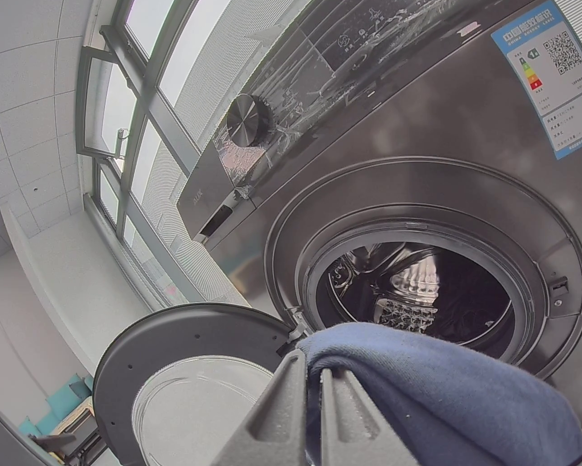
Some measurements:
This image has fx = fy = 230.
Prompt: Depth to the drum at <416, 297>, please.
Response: 0.560 m

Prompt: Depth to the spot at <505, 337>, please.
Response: 0.234 m

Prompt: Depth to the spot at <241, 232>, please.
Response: 0.362 m

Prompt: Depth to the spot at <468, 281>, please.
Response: 0.392 m

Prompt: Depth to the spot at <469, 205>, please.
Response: 0.177 m

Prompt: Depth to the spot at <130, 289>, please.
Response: 3.165 m

